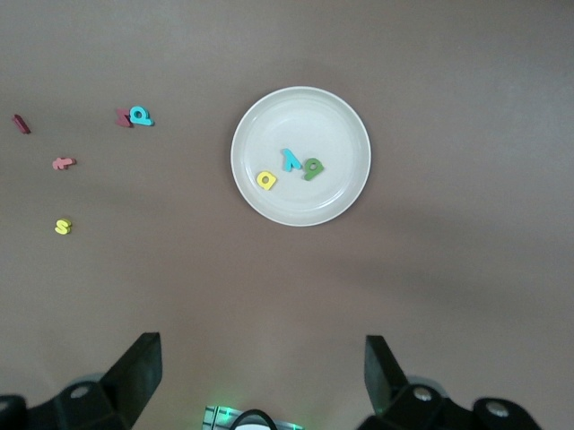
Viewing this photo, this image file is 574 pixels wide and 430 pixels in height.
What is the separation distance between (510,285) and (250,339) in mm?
445

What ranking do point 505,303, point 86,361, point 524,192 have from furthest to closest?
point 86,361
point 505,303
point 524,192

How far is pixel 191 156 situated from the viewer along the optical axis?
526 mm

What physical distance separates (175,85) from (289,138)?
18.0 cm

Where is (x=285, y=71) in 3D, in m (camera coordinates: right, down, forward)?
(-0.005, -0.202, 0.482)

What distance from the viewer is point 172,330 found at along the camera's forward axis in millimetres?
621

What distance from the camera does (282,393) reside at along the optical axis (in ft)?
2.130

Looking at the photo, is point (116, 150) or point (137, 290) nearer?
point (116, 150)

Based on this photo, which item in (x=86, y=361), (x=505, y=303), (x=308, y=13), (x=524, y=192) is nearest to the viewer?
(x=308, y=13)

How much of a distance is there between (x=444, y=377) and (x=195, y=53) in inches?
26.46

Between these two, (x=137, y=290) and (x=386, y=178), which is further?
(x=137, y=290)

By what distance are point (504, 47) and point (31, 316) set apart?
0.879 meters

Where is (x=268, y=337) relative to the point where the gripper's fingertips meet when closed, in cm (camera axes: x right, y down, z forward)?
(-2.6, 15.4, 44.9)

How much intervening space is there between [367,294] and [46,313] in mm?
576

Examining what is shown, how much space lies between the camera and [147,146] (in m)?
0.525

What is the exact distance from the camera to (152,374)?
0.142 metres

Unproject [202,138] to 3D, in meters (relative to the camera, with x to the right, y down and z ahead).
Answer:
(-0.130, -0.116, 0.516)

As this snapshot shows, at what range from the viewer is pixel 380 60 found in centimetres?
47.1

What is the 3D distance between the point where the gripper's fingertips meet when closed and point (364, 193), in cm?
39.5

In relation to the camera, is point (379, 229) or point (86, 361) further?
point (86, 361)

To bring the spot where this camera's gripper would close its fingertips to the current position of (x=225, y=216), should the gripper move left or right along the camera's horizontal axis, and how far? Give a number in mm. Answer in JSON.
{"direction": "left", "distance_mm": 90}

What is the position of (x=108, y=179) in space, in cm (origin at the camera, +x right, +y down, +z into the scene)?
(-28.4, -5.8, 54.4)

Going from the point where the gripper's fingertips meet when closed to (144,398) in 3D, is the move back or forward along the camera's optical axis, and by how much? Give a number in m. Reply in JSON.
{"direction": "back", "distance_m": 0.030}

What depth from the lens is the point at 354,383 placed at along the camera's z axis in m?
0.632

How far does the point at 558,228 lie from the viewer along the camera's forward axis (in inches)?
20.68

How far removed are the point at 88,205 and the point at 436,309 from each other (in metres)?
0.597

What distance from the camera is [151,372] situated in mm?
139
